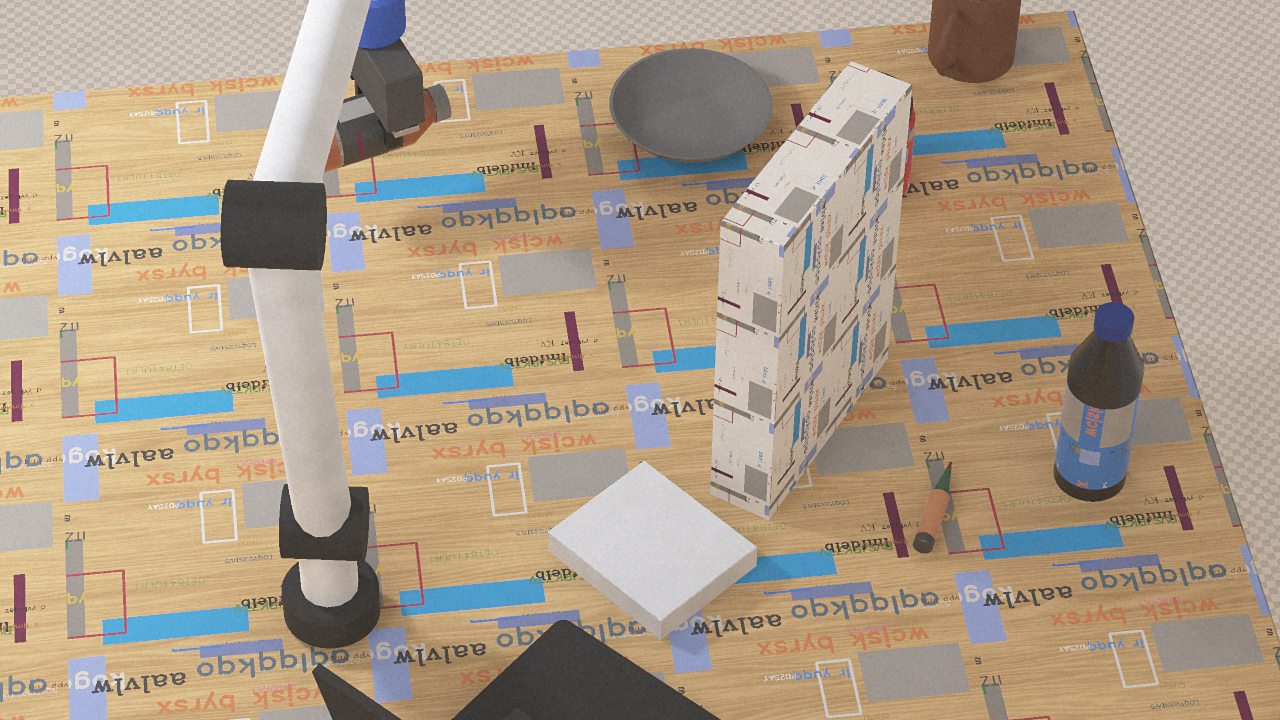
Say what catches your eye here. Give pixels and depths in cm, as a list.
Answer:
- bowl [690, 104]: 308.2 cm
- box [807, 288]: 261.9 cm

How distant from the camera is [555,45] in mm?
4189

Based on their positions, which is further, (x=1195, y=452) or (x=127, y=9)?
(x=127, y=9)

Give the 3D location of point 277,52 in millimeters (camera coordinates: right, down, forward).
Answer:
(-434, -368, 4175)

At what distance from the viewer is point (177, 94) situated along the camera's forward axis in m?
3.09

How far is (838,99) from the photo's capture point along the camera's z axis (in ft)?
8.67

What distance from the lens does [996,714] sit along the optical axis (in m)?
2.63

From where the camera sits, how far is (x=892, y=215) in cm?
273.8

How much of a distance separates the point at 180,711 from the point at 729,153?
720mm

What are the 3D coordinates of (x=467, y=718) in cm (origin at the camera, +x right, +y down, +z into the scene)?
(-12.9, 26.8, 260.9)

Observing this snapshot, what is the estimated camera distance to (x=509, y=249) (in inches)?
116.63

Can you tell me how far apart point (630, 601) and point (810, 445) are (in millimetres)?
212

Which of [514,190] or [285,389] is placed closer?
[285,389]

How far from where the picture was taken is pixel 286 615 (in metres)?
2.67

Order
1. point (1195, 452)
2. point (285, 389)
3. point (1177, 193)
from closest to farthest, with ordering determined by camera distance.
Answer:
1. point (285, 389)
2. point (1195, 452)
3. point (1177, 193)

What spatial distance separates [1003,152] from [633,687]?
681mm

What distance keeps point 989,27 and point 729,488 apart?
0.55 metres

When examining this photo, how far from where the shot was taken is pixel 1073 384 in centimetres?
270.0
